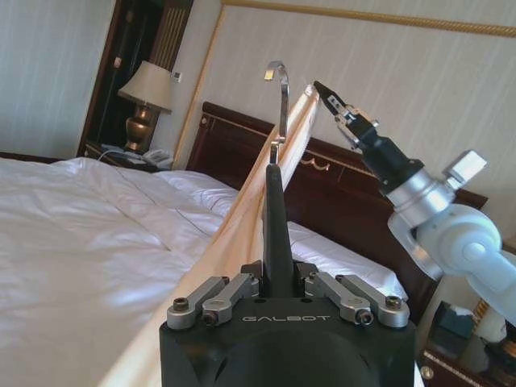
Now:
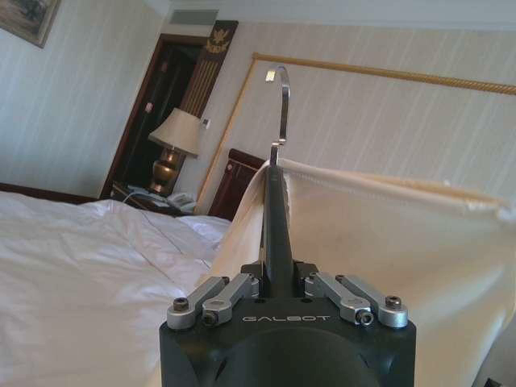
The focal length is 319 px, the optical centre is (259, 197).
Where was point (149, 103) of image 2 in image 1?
[117, 57]
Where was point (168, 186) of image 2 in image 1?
[143, 144]
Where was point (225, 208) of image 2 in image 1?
[201, 161]
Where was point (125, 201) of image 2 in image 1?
[99, 159]
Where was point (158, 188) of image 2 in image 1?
[133, 146]
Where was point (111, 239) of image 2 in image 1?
[85, 194]
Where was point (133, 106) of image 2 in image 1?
[100, 62]
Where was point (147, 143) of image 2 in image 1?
[117, 99]
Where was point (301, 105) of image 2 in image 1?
[273, 52]
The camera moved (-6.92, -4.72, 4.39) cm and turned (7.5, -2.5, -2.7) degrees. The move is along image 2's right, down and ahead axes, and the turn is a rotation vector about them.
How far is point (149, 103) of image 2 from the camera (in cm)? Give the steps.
Same point in image 1: (117, 57)
Lens distortion: small
Corrected for the turn = (117, 57) rotated by (-7.5, 2.5, 2.7) degrees = (145, 101)
Parallax in x = 145 - 149 = -4 px, too small to triangulate
Depth ≈ 359.4 cm
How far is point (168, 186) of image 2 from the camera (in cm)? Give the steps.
Same point in image 1: (143, 144)
Lens distortion: small
Corrected for the turn = (143, 144) rotated by (-7.5, 2.5, 2.7) degrees = (162, 182)
Parallax in x = 162 - 168 = -6 px, too small to triangulate
Depth ≈ 275.3 cm
